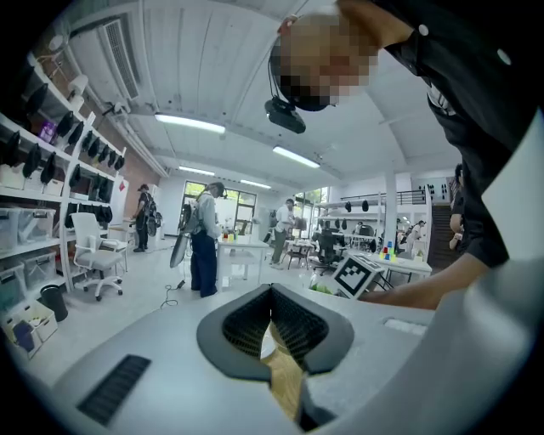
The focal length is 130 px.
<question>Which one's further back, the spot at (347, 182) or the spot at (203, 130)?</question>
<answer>spot at (347, 182)</answer>
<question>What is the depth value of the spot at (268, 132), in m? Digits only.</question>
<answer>2.4</answer>
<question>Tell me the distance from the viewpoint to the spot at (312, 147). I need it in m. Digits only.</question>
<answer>2.6</answer>
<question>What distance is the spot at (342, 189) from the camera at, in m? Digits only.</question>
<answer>6.4</answer>
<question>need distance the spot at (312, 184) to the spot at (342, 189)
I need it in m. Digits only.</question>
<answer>2.9</answer>
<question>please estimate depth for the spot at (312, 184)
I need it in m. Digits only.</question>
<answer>4.8</answer>
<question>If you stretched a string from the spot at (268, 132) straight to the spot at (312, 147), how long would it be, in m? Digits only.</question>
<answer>1.1</answer>
